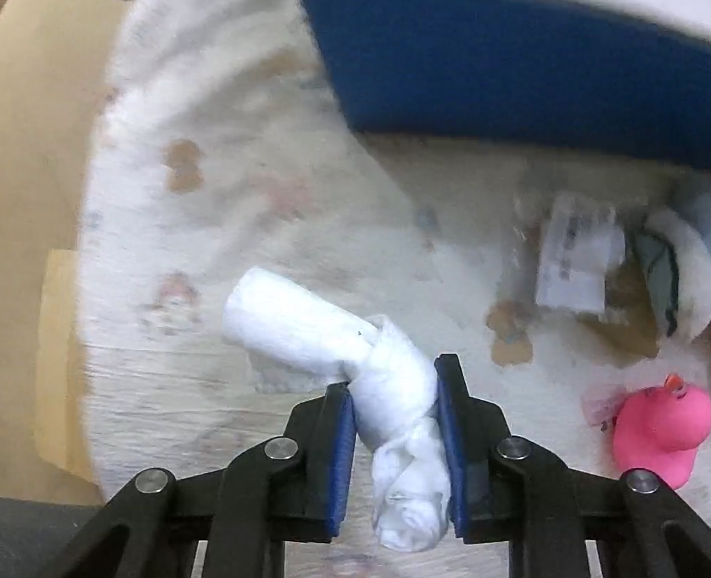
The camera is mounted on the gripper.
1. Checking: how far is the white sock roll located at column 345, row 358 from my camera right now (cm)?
Maybe 11.1 cm.
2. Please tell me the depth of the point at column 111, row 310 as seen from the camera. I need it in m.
0.201 m or so.
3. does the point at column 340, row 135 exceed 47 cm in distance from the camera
No
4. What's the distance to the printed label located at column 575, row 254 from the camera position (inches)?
Around 7.2 in.
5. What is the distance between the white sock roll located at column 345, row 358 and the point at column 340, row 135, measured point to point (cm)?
It's about 13.2 cm.
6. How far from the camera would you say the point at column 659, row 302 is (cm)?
About 15.0 cm from the camera.
